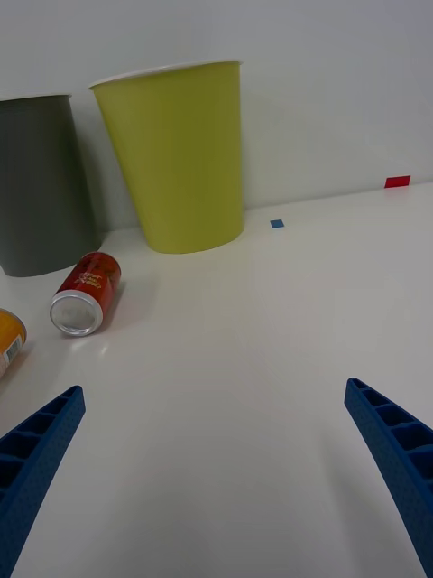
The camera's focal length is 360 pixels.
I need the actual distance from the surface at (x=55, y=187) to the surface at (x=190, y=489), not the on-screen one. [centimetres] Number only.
44.5
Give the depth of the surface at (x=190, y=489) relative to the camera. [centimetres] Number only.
20.1
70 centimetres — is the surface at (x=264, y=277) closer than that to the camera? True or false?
true
